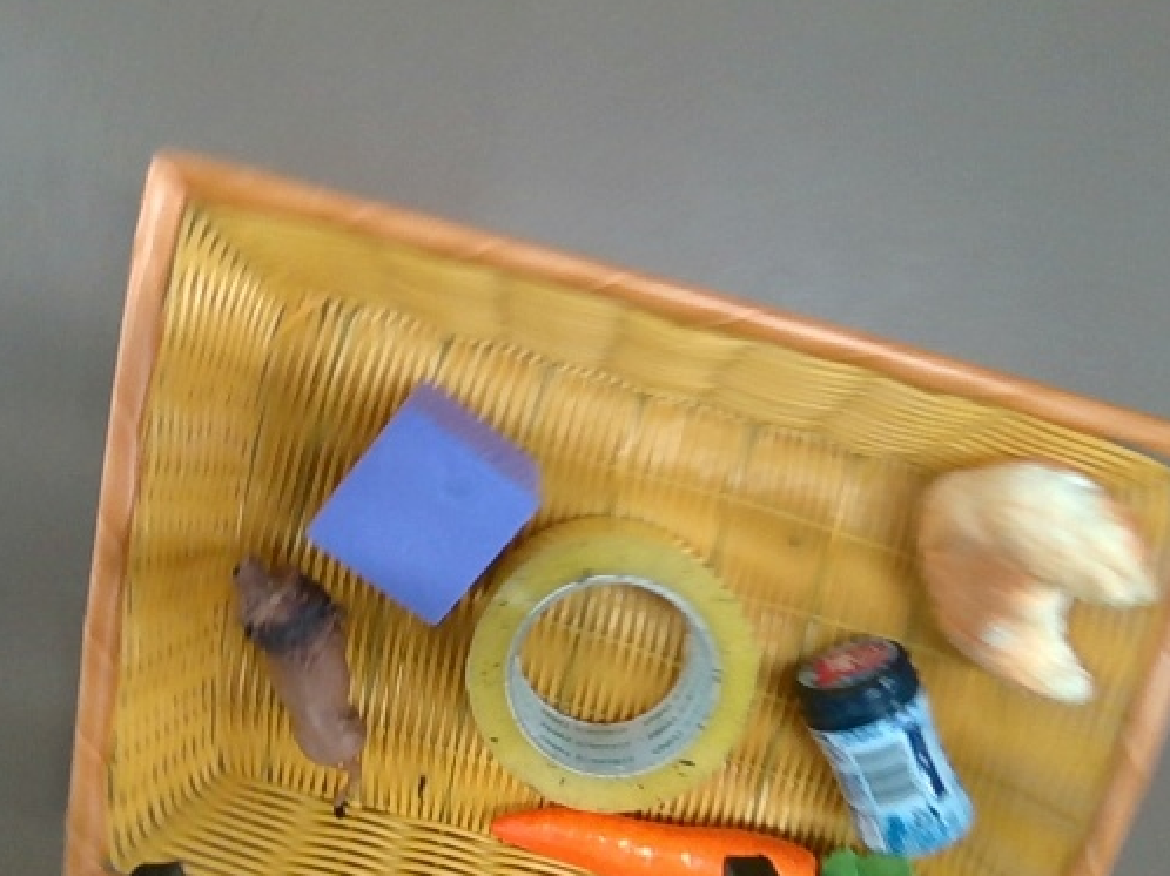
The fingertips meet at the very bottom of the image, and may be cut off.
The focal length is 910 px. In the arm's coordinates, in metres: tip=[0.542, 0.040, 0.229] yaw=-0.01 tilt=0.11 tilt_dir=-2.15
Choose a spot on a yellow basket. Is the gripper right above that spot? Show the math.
Yellow basket: at (781, 442)
Where the gripper would land: (511, 599)
Offset right in the picture: about 0.108 m
Offset up in the picture: about 0.054 m
Picture right, in the arm's axes = (cos(yaw), sin(yaw)) = (cos(-0.01), sin(-0.01)) = (1.000, -0.010)
Picture up, in the arm's axes = (-sin(yaw), cos(yaw)) = (0.010, 1.000)
Move = offset right * picture right + offset up * picture up = 0.108 * (1.000, -0.010) + 0.054 * (0.010, 1.000) = (0.109, 0.053) m
Target = tip + move = (0.542, 0.040) + (0.109, 0.053) = (0.651, 0.093) m
Length of the move = sqrt(0.109^2 + 0.053^2) = 0.121 m
Lined up (within 0.02 m)? 0.121 >= 0.02, so no
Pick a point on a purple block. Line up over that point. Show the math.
Purple block: at (442, 489)
Where the gripper would land: (511, 599)
Offset right in the picture: about -0.023 m
Offset up in the picture: about 0.045 m
Picture right, in the arm's axes = (cos(yaw), sin(yaw)) = (cos(-0.01), sin(-0.01)) = (1.000, -0.010)
Picture up, in the arm's axes = (-sin(yaw), cos(yaw)) = (0.010, 1.000)
Move = offset right * picture right + offset up * picture up = -0.023 * (1.000, -0.010) + 0.045 * (0.010, 1.000) = (-0.023, 0.045) m
Target = tip + move = (0.542, 0.040) + (-0.023, 0.045) = (0.519, 0.085) m
Length of the move = sqrt((-0.023)^2 + 0.045^2) = 0.051 m
Lined up to begin with (within 0.02 m)? 0.051 >= 0.02, so no
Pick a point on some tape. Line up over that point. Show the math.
Tape: at (640, 762)
Where the gripper would land: (511, 599)
Offset right in the picture: about 0.050 m
Offset up in the picture: about -0.071 m
Picture right, in the arm's axes = (cos(yaw), sin(yaw)) = (cos(-0.01), sin(-0.01)) = (1.000, -0.010)
Picture up, in the arm's axes = (-sin(yaw), cos(yaw)) = (0.010, 1.000)
Move = offset right * picture right + offset up * picture up = 0.050 * (1.000, -0.010) + (-0.071) * (0.010, 1.000) = (0.049, -0.071) m
Target = tip + move = (0.542, 0.040) + (0.049, -0.071) = (0.591, -0.031) m
Length of the move = sqrt(0.049^2 + (-0.071)^2) = 0.086 m
Lined up to begin with (within 0.02 m)? 0.086 >= 0.02, so no
